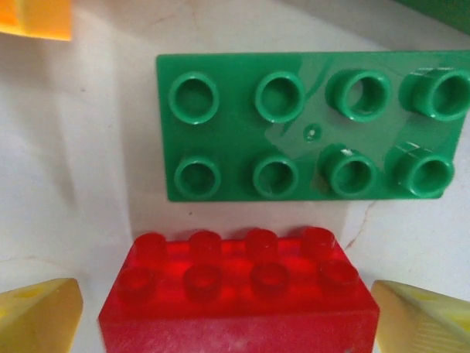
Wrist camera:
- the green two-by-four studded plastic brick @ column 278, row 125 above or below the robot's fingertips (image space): Above.
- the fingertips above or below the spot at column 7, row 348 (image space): Above.
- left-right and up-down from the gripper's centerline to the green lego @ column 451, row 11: Right: 51 mm; up: 77 mm.
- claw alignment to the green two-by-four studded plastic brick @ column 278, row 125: Right: 10 mm; up: 56 mm.
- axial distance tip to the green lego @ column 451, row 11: 11 mm.
